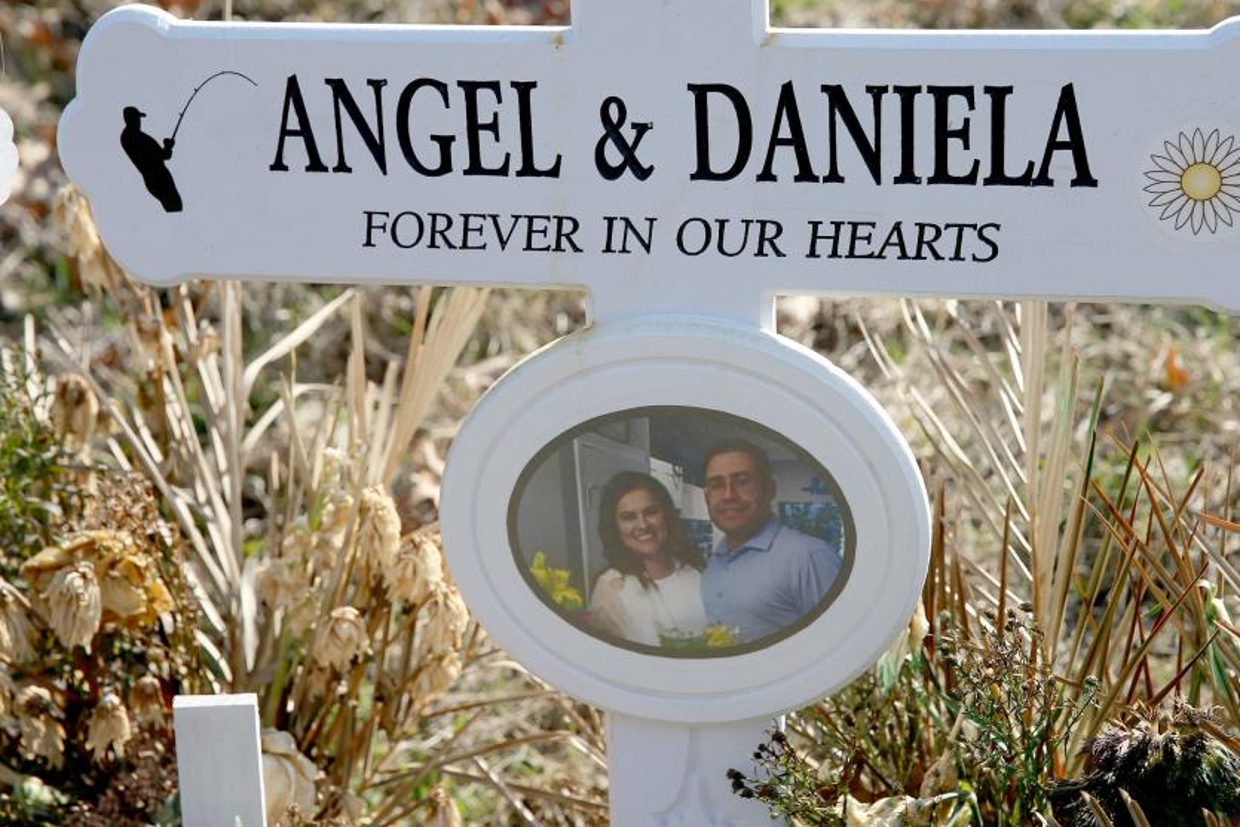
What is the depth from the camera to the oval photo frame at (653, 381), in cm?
217.5
